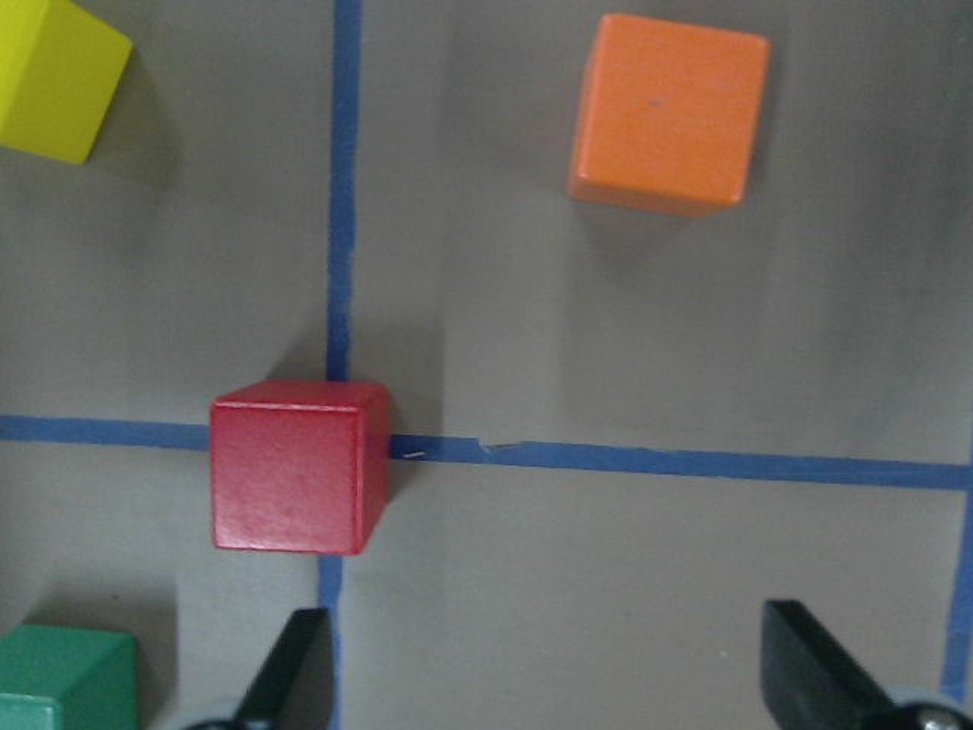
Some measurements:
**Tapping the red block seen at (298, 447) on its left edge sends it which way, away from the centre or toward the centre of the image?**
Toward the centre

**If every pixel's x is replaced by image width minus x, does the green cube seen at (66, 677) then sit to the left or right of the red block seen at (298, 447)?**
Right

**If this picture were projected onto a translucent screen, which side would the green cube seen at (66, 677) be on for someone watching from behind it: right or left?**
Right

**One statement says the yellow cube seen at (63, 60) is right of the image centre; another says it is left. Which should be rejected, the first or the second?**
The first

